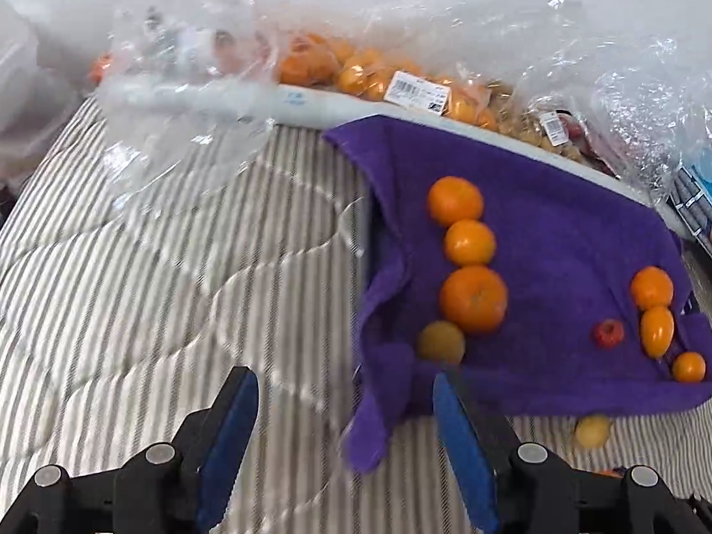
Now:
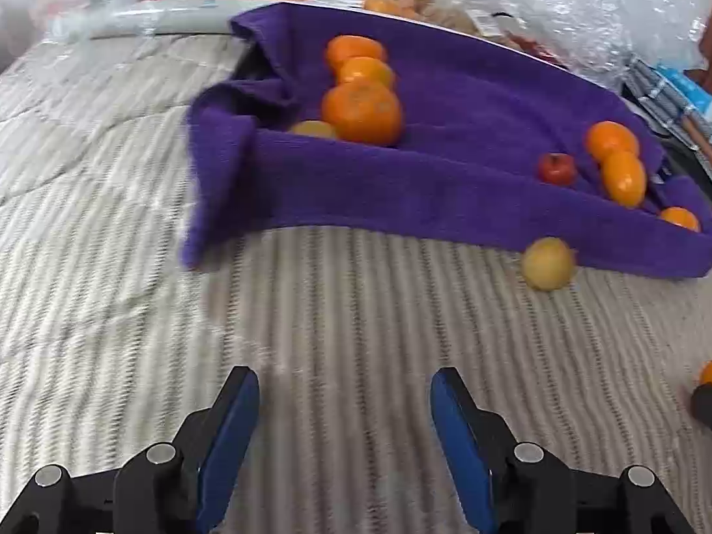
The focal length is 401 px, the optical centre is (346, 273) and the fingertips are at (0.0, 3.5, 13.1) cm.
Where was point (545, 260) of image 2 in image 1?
[591, 431]
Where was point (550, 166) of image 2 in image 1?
[604, 333]
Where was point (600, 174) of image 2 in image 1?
[639, 323]
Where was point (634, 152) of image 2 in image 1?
[668, 301]
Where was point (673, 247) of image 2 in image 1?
[683, 398]
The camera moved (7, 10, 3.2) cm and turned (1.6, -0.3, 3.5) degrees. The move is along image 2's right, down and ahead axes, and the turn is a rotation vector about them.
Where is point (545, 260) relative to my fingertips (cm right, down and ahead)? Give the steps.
Same point in image 1: (591, 431)
Lens distortion: too large to triangulate
Depth by eye: about 16.1 cm
Right of the camera: about 8.8 cm
Down from the camera: about -0.6 cm
Offset = (right, down, depth) - fingertips = (8.8, -0.6, 16.1) - (0.0, 3.5, 13.1) = (8.8, -4.1, 3.0) cm
Would the fingertips close on that exact spot? no
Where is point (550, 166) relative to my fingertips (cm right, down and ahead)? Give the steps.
Same point in image 1: (604, 333)
Lens distortion: too large to triangulate
Depth by eye: about 20.6 cm
Right of the camera: about 11.9 cm
Down from the camera: about -6.2 cm
Offset = (right, down, depth) - fingertips = (11.9, -6.2, 20.6) - (0.0, 3.5, 13.1) = (11.9, -9.7, 7.5) cm
Would the fingertips close on that exact spot? no
